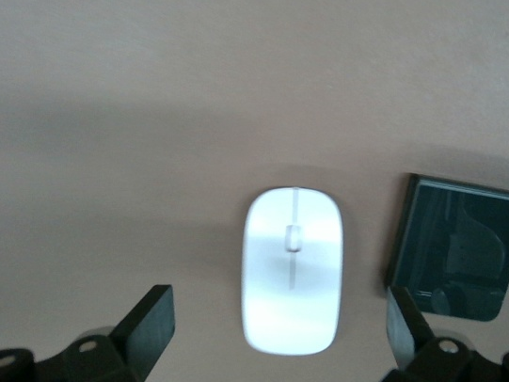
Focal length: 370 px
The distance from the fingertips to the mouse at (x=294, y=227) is 5.3 cm.
